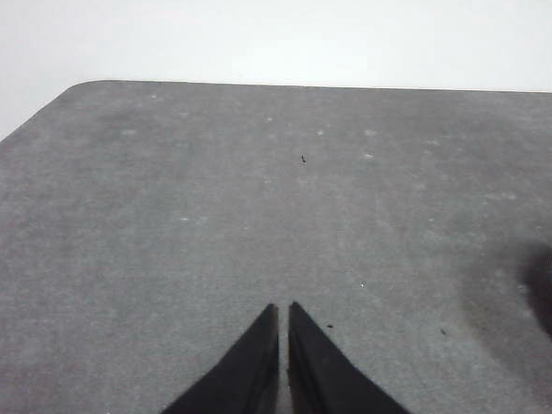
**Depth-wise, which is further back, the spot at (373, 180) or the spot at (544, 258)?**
The spot at (373, 180)

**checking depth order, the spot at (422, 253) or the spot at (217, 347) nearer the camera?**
The spot at (217, 347)

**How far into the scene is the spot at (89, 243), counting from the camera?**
341 mm

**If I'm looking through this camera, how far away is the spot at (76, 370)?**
243 mm

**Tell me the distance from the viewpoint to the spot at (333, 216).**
383 mm

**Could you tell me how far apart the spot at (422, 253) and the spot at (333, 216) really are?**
84 mm

